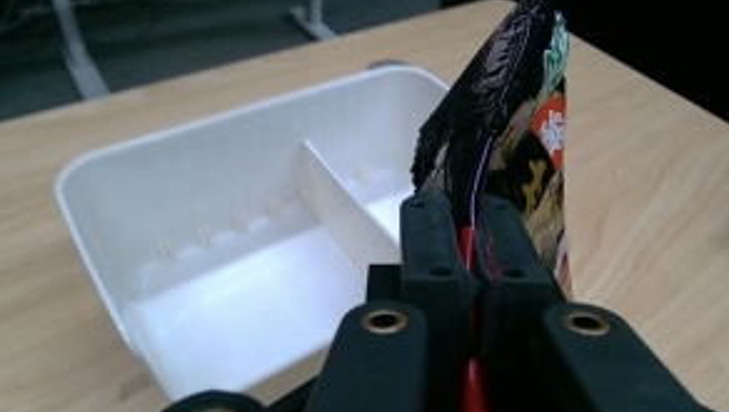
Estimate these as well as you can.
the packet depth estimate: 129 mm
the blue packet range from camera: Not in this picture
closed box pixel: No closed box visible
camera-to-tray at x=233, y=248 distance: 355 mm
